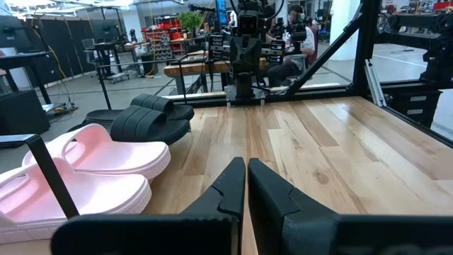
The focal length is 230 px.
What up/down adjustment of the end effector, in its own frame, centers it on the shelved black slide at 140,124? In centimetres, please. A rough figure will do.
In the tool frame, the vertical correction needed to align with the shelved black slide at 140,124 is 8 cm down.
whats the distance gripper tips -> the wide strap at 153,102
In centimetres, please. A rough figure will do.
Distance from the fingertips to the wide strap at 153,102: 44 cm.
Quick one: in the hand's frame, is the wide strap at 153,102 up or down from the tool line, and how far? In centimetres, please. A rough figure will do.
For the arm to point straight at the wide strap at 153,102, its up/down shift in the gripper frame is 6 cm down.
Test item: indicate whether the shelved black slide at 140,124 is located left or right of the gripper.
To reach the shelved black slide at 140,124, the hand has to go left.
